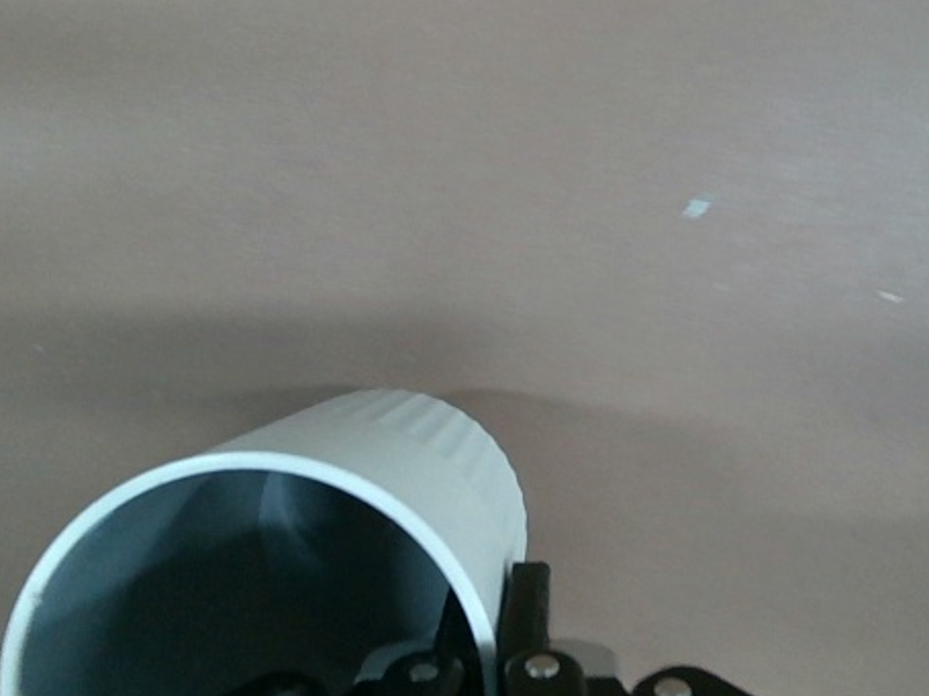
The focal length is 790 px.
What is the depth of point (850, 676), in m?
0.248
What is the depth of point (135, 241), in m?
0.249
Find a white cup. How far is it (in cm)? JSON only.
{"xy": [307, 548], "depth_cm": 22.2}
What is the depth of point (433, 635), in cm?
22.2
